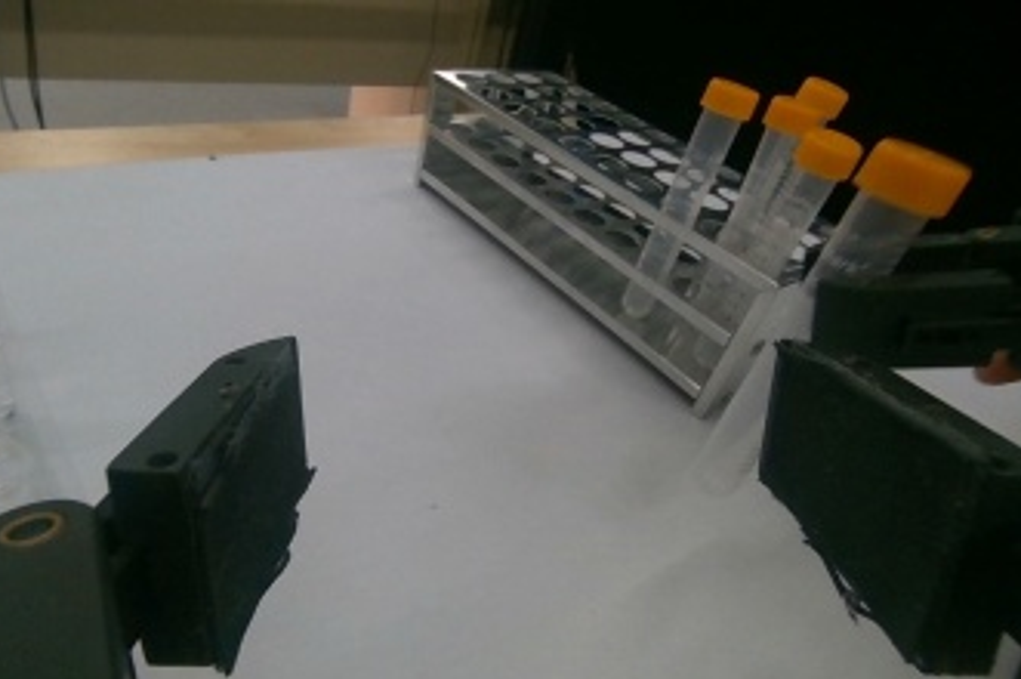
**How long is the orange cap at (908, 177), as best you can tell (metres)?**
Around 0.020 m, longest side.

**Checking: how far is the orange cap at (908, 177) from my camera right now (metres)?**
Somewhere near 0.150 m.

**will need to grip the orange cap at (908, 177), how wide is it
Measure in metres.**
Around 0.014 m across.

